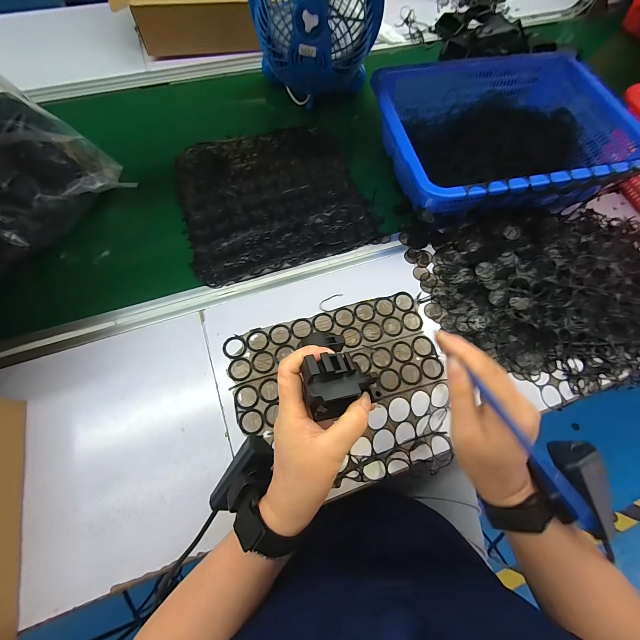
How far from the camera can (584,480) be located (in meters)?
0.23

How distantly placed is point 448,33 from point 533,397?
2.795 feet

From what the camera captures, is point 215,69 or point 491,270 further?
point 215,69

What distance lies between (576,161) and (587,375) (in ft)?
1.28

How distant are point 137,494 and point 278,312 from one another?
11.17 inches

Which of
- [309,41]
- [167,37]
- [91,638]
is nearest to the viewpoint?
[91,638]

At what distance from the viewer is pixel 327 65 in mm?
531

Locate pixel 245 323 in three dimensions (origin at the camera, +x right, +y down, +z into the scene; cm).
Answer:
(-11.0, 0.5, 44.8)

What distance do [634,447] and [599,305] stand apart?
3.603 ft

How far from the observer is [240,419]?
399 millimetres

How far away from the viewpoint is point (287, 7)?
1.576 ft

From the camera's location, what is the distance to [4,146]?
0.43 m

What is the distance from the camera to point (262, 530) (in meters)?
0.23

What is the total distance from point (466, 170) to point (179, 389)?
0.61 meters

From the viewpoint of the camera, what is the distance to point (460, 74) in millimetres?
557

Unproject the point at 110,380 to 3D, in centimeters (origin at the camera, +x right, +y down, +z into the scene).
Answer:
(-28.3, 8.1, 40.9)

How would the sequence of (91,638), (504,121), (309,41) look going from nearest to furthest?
1. (91,638)
2. (309,41)
3. (504,121)

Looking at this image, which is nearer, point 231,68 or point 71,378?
point 71,378

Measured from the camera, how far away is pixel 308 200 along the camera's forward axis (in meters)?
0.54

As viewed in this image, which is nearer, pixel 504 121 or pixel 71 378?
pixel 71 378

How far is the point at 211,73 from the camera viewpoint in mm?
653

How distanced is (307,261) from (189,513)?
37.6 cm

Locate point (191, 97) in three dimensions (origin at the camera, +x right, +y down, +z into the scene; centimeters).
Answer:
(-27.6, -47.7, 64.7)
